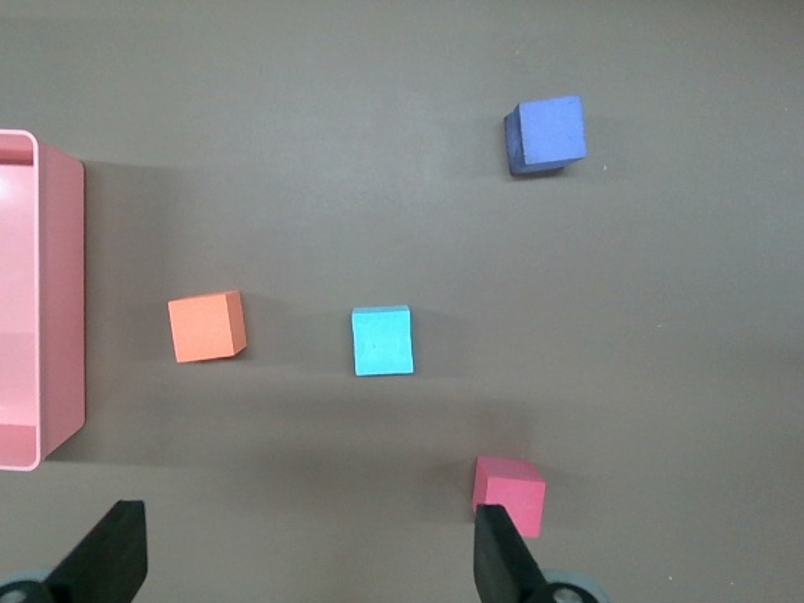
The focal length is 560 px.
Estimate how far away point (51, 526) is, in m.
0.647
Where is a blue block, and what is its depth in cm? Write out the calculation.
Pixel: (383, 350)
Endpoints: (380, 307), (385, 374)
Size in pixels = sqrt((385 - 380)^2 + (374 - 307)^2) = 67 px
Actual size ≈ 6.7 cm
Depth = focal length * actual size / size in pixels = 560 * 6.7 / 67 = 56.0 cm
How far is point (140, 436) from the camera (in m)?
0.632
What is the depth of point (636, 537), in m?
0.619
